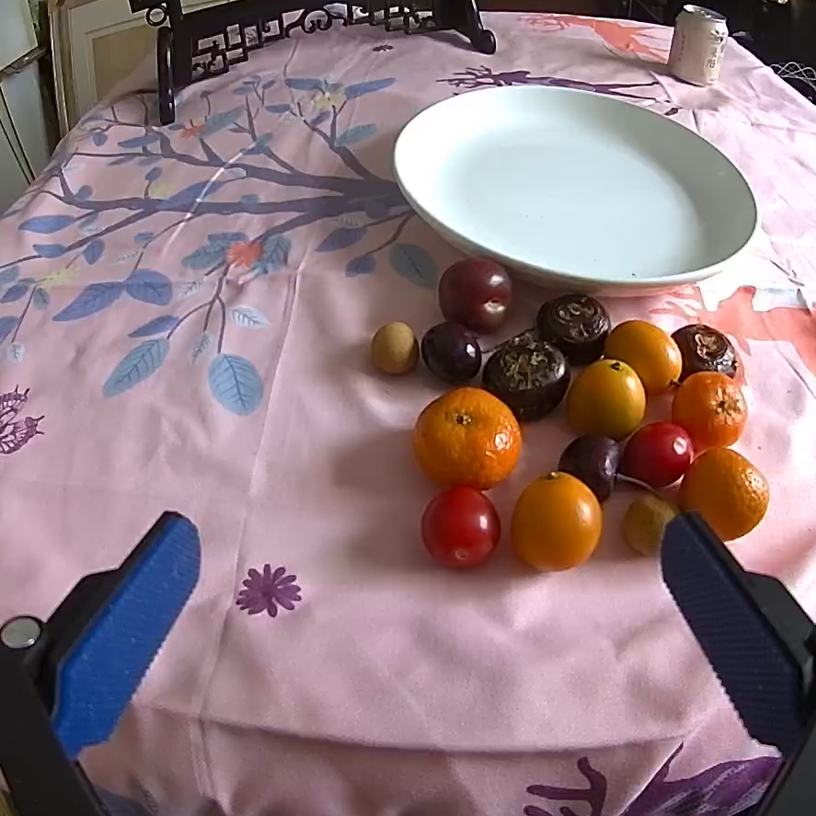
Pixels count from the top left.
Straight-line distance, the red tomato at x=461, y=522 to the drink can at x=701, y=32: 60 cm.
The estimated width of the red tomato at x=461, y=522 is 3 cm.
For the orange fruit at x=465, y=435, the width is 4 cm.
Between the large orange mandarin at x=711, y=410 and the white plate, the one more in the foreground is the large orange mandarin.
